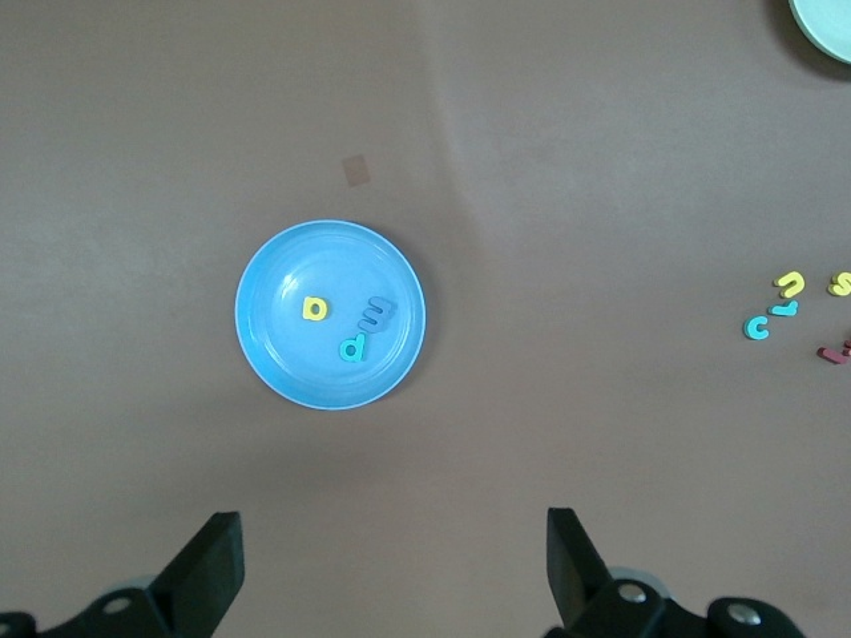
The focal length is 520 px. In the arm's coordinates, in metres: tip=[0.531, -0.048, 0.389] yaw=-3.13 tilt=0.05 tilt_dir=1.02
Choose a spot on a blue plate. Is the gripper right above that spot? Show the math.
Blue plate: at (329, 295)
Going straight down, the gripper lands at: (430, 334)
Offset right in the image ≈ -0.108 m
Offset up in the image ≈ 0.043 m
Image right, in the arm's axes = (cos(yaw), sin(yaw)) = (cos(-3.13), sin(-3.13)) = (-1.000, -0.012)
Image up, in the arm's axes = (-sin(yaw), cos(yaw)) = (0.012, -1.000)
Move = offset right × image right + offset up × image up = -0.108 × (-1.000, -0.012) + 0.043 × (0.012, -1.000) = (0.109, -0.042) m
Goal = tip + move = (0.531, -0.048) + (0.109, -0.042) = (0.640, -0.090) m
Length of the move = √(0.109² + (-0.042)²) = 0.117 m
Lined up (within 0.02 m)? 0.117 ≥ 0.02, so no
